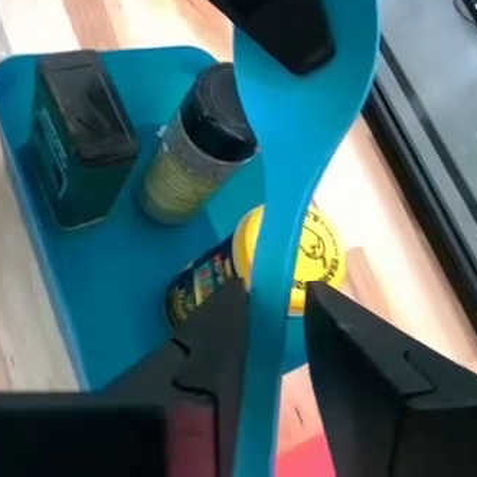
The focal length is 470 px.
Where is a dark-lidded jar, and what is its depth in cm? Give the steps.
Location: (196, 146)
Opposite edges: (167, 126), (238, 170)
Span in the image = sqrt((238 - 167)**2 + (170 - 126)**2) = 84 px
Actual span ~ 4.2 cm
Depth = focal length * actual span / span in the image = 470 * 4.2 / 84 = 23.5 cm
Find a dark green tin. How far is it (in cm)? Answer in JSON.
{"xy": [81, 137], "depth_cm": 20.2}
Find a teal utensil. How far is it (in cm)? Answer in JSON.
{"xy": [280, 173], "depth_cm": 10.8}
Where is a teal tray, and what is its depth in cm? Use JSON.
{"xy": [104, 273], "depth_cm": 26.9}
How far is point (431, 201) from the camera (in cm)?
38.7
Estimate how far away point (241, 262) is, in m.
0.189
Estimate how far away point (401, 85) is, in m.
1.989
